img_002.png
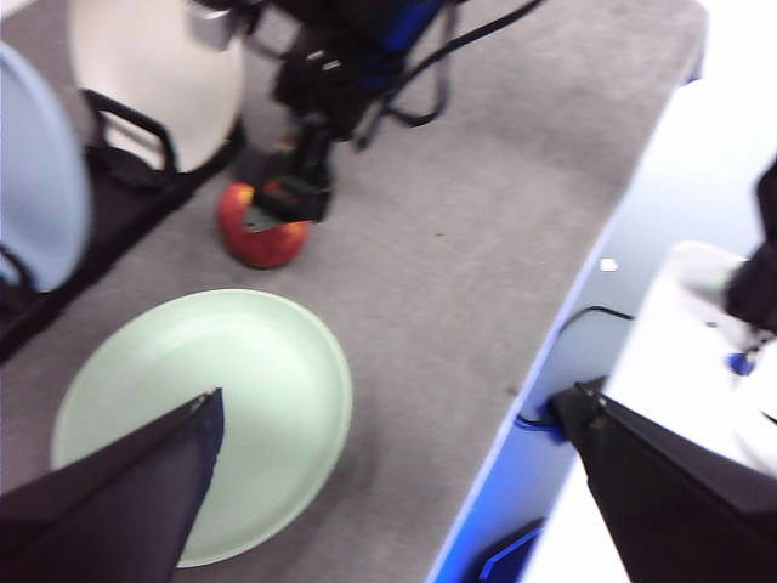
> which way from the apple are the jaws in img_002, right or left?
right
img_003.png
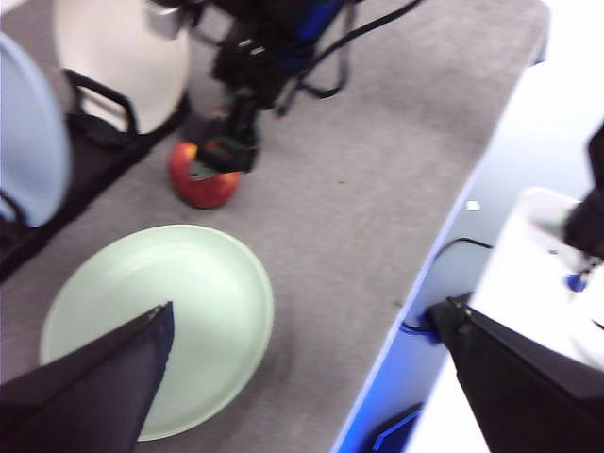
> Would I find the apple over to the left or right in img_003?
left
